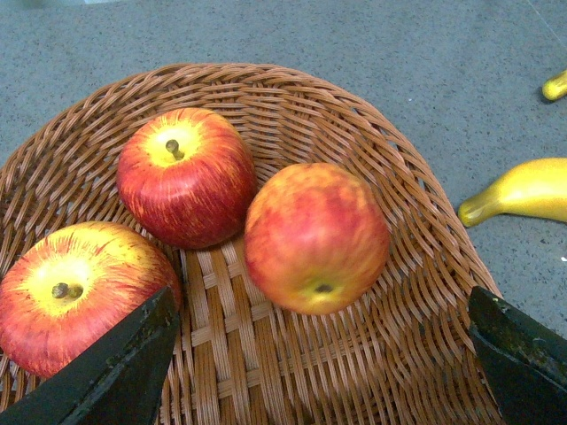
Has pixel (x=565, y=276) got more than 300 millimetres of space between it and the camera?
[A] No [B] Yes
A
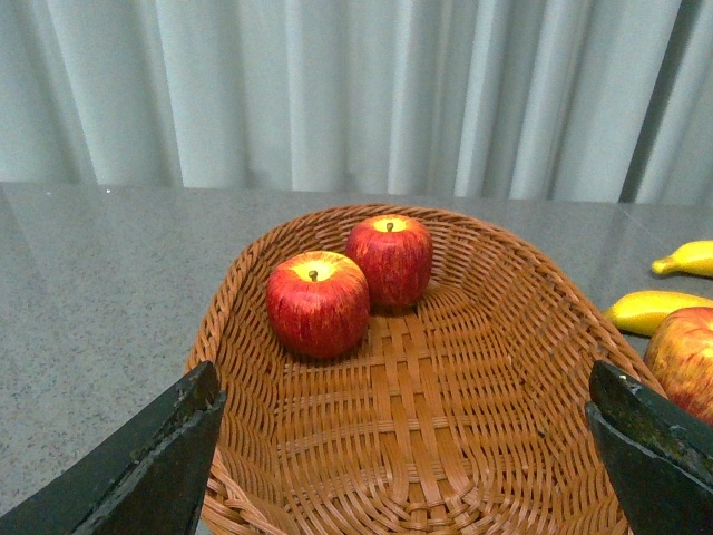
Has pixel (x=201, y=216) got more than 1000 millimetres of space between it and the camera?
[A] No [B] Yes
A
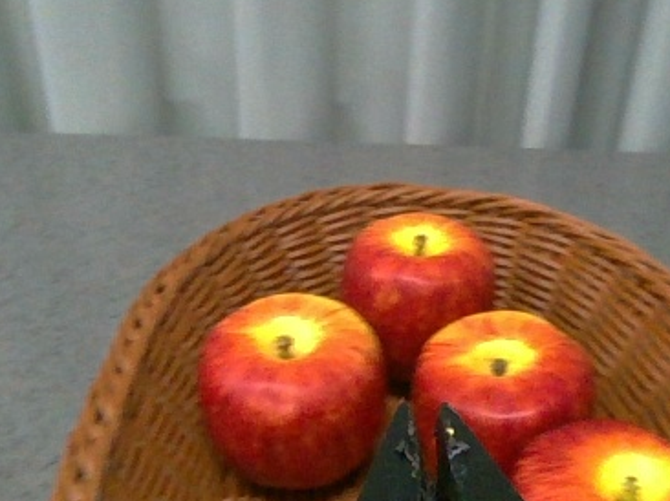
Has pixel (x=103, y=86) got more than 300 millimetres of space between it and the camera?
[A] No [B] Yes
B
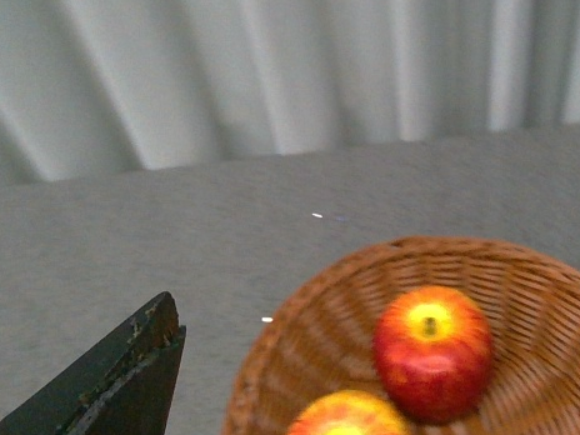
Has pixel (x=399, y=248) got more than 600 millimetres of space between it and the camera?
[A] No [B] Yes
A
